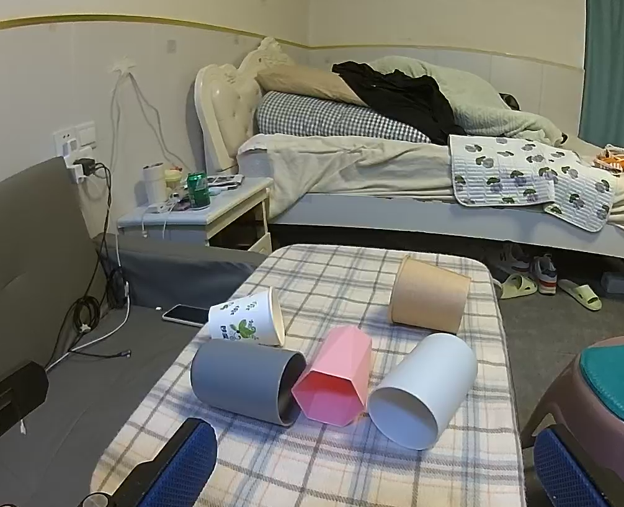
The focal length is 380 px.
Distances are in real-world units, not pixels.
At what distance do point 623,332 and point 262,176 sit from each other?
1.64 meters

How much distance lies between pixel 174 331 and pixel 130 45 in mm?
1027

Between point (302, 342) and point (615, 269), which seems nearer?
point (302, 342)

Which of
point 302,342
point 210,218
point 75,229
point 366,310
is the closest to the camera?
point 302,342

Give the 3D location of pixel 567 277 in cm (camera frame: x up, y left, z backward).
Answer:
(-7.4, -116.6, -148.4)

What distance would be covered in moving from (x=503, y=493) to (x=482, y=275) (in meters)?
0.41

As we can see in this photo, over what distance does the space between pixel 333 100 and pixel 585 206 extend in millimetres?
1178

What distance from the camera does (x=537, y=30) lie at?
212.8 cm

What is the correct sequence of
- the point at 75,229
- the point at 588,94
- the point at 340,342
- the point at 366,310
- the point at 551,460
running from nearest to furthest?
the point at 551,460 → the point at 340,342 → the point at 366,310 → the point at 75,229 → the point at 588,94

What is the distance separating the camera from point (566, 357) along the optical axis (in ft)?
3.50

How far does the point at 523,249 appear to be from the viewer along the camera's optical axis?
1531mm

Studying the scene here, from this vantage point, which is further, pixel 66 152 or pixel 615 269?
pixel 615 269

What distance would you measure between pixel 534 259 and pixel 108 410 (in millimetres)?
1667

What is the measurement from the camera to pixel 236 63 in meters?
1.82

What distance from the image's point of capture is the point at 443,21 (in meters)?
2.34

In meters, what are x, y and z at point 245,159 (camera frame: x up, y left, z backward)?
(0.411, 0.295, -1.617)

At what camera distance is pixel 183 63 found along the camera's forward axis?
1420 mm

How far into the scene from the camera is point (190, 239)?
115.0 centimetres

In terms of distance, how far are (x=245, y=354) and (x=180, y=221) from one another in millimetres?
874

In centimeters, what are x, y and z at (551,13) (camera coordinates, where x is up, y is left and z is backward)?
(190.4, -162.9, -202.9)

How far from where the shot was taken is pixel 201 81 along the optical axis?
1.45m

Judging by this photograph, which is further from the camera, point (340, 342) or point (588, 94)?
point (588, 94)

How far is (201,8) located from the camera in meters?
1.44
